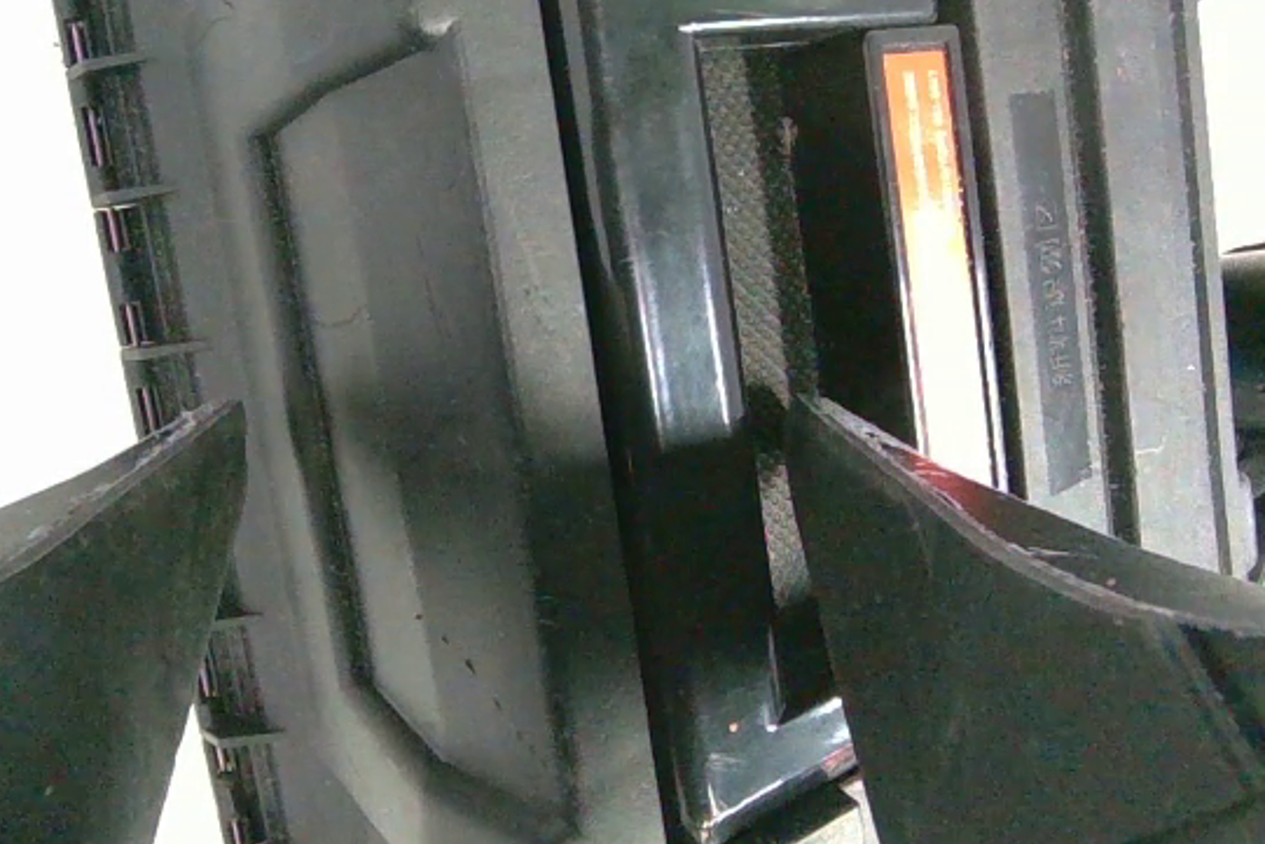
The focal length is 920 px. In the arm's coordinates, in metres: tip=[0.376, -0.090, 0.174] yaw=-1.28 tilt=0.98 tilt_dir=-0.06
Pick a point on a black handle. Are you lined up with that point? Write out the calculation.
Black handle: at (658, 328)
Going straight down, the gripper lands at: (513, 419)
Offset right in the image ≈ 0.007 m
Offset up in the image ≈ 0.014 m
Image right, in the arm's axes = (cos(yaw), sin(yaw)) = (cos(-1.28), sin(-1.28)) = (0.287, -0.958)
Image up, in the arm's axes = (-sin(yaw), cos(yaw)) = (0.958, 0.287)
Move = offset right × image right + offset up × image up = 0.007 × (0.287, -0.958) + 0.014 × (0.958, 0.287) = (0.015, -0.003) m
New position = tip + move = (0.376, -0.090) + (0.015, -0.003) = (0.391, -0.093) m
Distance to move = √(0.015² + (-0.003)²) = 0.015 m
Lined up (within 0.02 m)? 0.015 < 0.02, so yes
